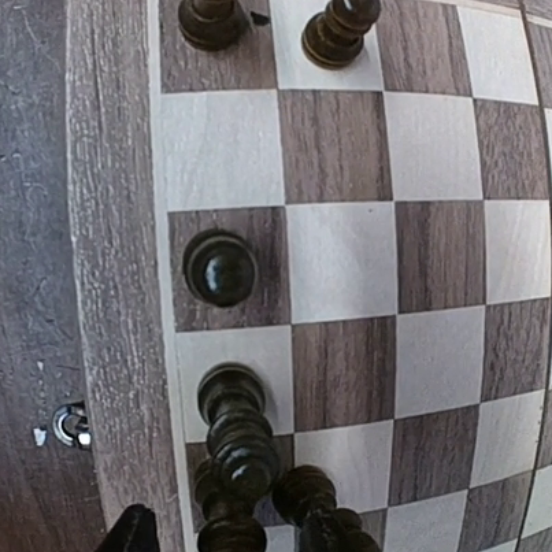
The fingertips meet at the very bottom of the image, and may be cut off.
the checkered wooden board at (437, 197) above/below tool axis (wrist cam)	2 in up
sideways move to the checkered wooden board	2 in to the right
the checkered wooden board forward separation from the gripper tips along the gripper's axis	2 in
